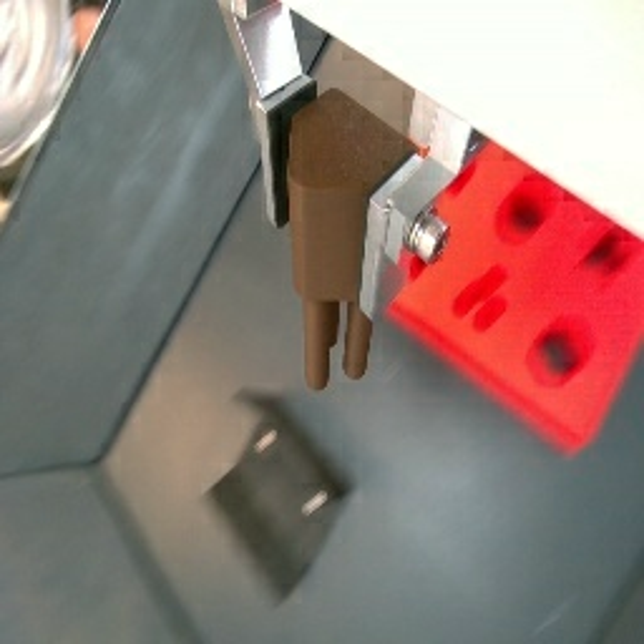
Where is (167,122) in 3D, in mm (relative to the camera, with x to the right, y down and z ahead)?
(-179, -183, 475)

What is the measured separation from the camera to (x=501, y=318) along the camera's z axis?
0.33 metres

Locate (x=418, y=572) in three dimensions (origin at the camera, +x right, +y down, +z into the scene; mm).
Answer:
(99, 178, 370)

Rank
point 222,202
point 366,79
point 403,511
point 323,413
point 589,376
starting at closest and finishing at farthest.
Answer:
point 589,376
point 403,511
point 323,413
point 366,79
point 222,202

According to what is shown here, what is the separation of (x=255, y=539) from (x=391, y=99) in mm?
398

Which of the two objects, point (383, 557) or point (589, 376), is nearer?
point (589, 376)

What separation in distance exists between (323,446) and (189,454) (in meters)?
0.18

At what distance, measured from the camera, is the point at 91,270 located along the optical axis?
48.7 cm

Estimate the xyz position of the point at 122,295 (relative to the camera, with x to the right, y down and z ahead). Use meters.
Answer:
(-0.247, -0.025, 0.500)

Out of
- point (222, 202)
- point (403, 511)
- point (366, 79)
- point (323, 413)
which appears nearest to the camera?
point (403, 511)

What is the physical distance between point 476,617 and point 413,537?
2.81 inches

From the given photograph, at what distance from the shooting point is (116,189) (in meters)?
0.48

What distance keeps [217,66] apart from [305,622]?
48.6 cm

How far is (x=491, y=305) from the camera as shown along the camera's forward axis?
339 millimetres

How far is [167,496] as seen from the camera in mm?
491

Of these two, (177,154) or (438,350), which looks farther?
(177,154)

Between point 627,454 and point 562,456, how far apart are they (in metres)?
0.05

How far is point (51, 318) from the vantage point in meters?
0.49

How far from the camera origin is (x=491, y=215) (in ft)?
1.14

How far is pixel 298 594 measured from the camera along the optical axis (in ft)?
1.35

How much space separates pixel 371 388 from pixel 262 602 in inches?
8.30

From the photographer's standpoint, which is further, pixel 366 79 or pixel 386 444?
pixel 366 79

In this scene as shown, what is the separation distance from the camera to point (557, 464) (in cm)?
34.2
